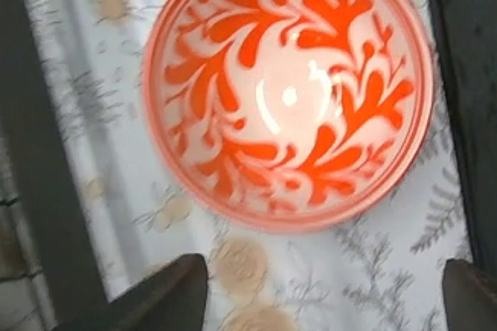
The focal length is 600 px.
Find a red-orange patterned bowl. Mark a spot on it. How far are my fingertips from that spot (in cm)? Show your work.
Where the fingertips would meet: at (324, 270), depth ~ 14.9 cm
Red-orange patterned bowl: at (288, 69), depth ~ 27.7 cm
Forward = object depth - fingertip depth = 27.7 - 14.9 = 12.8 cm
Right of the fingertips ~ -1.7 cm
Down from the fingertips ~ -7.7 cm
Distance = sqrt(forward**2 + right**2 + down**2) = sqrt(12.8**2 + (-1.7)**2 + (-7.7)**2) = 15.0 cm
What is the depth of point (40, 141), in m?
0.25
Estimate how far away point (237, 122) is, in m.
0.27
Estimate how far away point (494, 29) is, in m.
0.29
